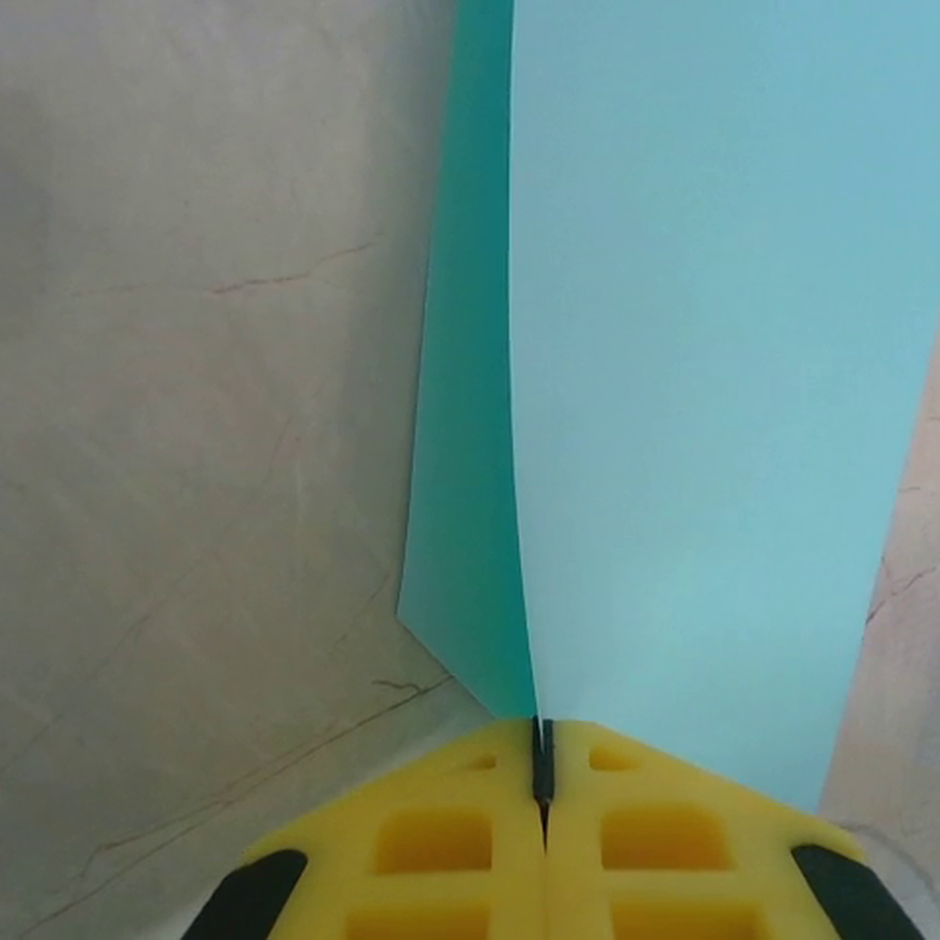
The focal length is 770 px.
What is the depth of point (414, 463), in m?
0.089
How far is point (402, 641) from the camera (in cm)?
9.4
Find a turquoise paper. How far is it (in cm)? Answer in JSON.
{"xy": [461, 602], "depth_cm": 9.8}
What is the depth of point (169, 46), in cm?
6.3
